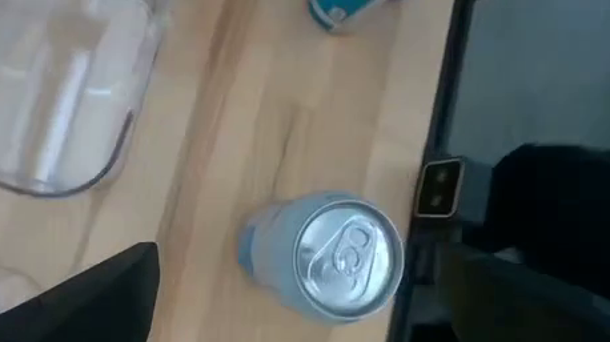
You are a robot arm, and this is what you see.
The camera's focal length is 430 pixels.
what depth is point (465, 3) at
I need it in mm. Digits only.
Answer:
390
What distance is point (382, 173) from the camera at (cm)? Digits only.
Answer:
34.7
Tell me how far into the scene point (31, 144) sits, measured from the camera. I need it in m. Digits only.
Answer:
0.269
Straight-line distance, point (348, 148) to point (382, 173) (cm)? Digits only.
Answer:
3.5
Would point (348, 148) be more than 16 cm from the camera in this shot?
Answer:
yes
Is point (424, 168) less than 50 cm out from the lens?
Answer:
yes
